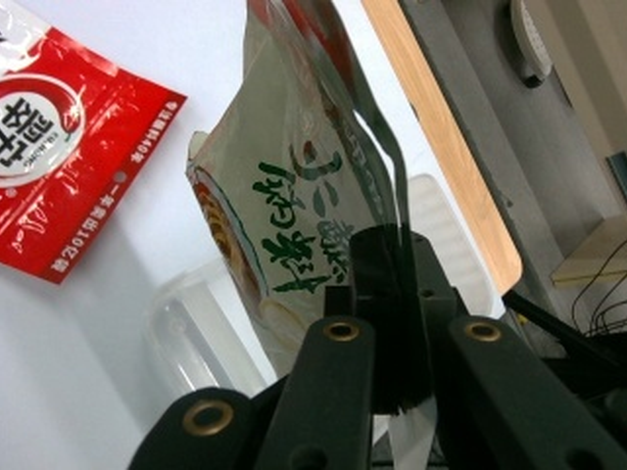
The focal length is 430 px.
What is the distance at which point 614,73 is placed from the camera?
44.73 inches

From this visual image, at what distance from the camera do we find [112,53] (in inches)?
12.86

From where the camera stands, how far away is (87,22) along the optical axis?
323mm

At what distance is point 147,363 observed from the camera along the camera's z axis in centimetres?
28.9

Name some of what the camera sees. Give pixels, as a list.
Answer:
- clear plastic box (189,339)

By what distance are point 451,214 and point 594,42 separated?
1191 millimetres

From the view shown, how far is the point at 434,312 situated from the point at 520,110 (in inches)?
73.55

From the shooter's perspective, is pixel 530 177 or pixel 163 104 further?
pixel 530 177

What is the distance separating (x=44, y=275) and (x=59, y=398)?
74mm

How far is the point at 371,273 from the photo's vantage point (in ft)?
0.286

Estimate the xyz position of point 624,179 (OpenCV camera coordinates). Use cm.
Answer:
(94.8, -17.1, 121.8)

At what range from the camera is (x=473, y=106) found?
1528mm

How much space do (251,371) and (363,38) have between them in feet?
1.175

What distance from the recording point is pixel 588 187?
1796 mm

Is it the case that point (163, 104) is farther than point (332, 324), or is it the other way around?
point (163, 104)

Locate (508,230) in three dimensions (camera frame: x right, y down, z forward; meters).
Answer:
(0.699, -0.018, 1.470)

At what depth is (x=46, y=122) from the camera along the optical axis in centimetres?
29.1

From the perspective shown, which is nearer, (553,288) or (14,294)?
(14,294)
